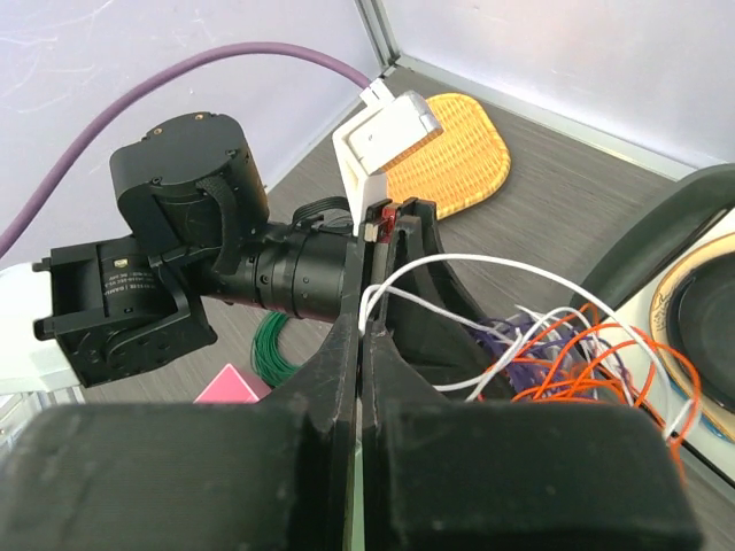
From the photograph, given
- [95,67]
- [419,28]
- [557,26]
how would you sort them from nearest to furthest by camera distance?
[557,26]
[95,67]
[419,28]

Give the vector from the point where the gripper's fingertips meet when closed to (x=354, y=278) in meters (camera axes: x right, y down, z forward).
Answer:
(-0.005, -0.016, 0.070)

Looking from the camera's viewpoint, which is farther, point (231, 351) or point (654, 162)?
point (231, 351)

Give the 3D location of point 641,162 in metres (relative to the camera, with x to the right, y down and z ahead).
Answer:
(0.311, -0.129, 0.509)

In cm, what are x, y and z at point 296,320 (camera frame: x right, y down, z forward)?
(-9.2, 5.9, 57.5)

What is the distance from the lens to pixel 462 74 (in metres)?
0.674

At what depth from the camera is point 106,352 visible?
238 mm

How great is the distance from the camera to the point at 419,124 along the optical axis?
21.5cm

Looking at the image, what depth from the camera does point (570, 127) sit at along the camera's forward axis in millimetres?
564

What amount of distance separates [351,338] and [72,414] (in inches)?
3.43

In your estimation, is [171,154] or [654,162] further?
[654,162]

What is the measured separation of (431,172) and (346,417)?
55.8cm

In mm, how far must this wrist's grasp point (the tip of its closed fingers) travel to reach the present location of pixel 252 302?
121

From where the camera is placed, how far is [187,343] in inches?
10.01

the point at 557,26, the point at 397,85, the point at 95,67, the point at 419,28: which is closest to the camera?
the point at 557,26

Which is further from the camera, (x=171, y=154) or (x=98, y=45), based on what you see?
(x=98, y=45)

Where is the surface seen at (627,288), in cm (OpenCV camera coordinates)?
(25.2, 1.3, 43.6)

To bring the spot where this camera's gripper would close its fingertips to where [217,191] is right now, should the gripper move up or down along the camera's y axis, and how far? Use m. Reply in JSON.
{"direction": "up", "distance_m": 0.056}

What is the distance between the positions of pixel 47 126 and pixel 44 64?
0.069 meters

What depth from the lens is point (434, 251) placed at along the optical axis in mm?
274

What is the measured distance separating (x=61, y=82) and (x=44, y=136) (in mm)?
68

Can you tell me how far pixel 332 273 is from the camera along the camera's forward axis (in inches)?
9.18

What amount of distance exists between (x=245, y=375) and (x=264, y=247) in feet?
0.972

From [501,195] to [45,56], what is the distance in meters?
0.542

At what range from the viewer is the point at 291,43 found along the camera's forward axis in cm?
66.1

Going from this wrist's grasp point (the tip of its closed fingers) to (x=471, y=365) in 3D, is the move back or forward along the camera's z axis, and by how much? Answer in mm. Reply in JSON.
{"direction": "forward", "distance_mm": 86}

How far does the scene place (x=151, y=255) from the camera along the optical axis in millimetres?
229
